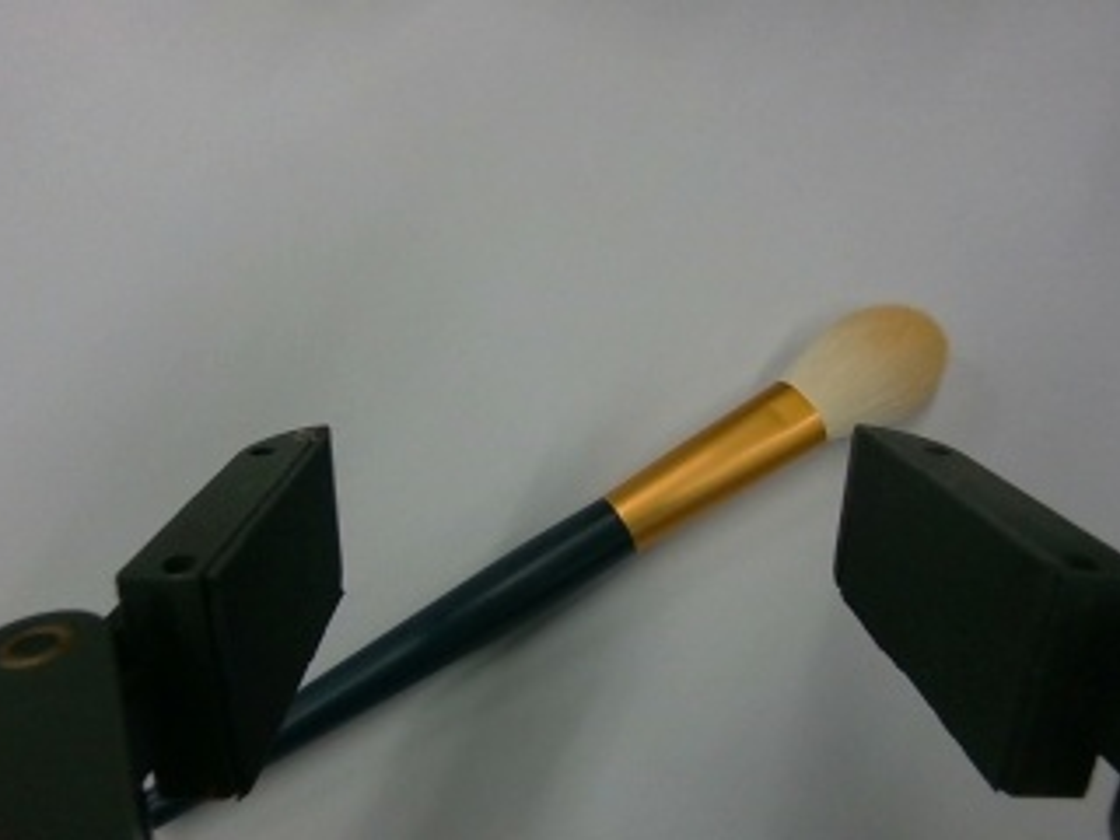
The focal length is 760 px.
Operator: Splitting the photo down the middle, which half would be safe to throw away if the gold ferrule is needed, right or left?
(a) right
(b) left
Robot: b
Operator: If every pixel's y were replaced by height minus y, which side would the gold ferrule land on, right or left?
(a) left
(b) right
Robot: b
